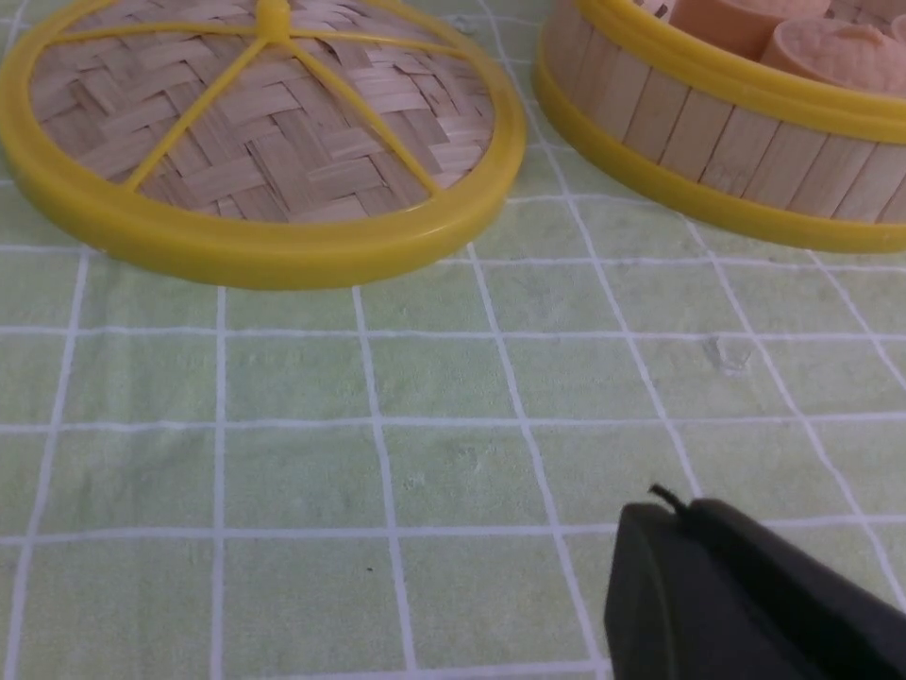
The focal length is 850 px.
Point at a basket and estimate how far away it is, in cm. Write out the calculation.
Position in the image: (792, 159)
Opposite edges: (708, 222), (768, 68)
Apparent size = sqrt((768 - 708)^2 + (222 - 68)^2) = 165 px
Actual size: about 6.5 cm
Distance = focal length * actual size / apparent size = 850 * 6.5 / 165 = 33.5 cm
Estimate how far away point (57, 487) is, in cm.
23.5
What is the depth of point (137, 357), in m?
0.27
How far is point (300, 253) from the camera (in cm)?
29.2
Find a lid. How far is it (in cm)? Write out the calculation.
Position in the image: (293, 111)
Opposite edges: (33, 111), (494, 111)
Apparent size = 494 - 33 = 461 px
Actual size: about 18.8 cm
Distance = focal length * actual size / apparent size = 850 * 18.8 / 461 = 34.7 cm
